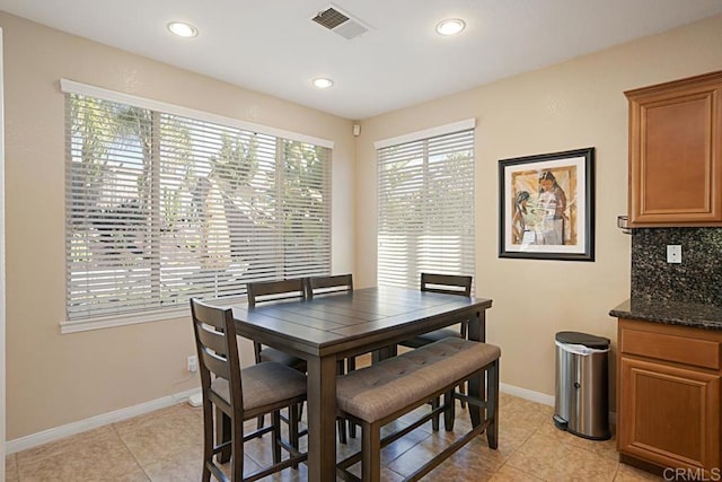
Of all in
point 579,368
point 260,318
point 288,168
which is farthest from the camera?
point 288,168

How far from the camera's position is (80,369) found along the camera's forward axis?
279 cm

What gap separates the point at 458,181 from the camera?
3.87 meters

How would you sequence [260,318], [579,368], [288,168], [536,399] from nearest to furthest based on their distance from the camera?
[260,318], [579,368], [536,399], [288,168]

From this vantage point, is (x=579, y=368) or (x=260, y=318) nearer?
(x=260, y=318)

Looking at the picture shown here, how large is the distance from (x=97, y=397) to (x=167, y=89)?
7.95 feet

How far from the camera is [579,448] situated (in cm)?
255

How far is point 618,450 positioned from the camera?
7.68ft

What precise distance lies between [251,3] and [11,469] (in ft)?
10.3

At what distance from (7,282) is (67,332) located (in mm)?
483

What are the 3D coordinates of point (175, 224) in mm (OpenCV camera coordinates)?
(-1537, -140, 3250)

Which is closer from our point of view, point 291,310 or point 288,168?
point 291,310

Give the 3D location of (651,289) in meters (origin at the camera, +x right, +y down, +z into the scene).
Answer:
(2.01, 0.34, 2.72)

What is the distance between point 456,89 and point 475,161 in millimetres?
718

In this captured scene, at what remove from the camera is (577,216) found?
308 centimetres

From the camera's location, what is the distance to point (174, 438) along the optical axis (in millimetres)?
2693

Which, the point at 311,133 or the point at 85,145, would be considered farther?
the point at 311,133

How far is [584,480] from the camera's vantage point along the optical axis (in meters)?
2.21

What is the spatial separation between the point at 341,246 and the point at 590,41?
9.99 ft

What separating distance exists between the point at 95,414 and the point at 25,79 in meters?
2.34

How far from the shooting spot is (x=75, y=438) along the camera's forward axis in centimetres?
268

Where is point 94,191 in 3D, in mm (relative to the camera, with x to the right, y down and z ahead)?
(-1933, -360, 2844)

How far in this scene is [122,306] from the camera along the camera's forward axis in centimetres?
299
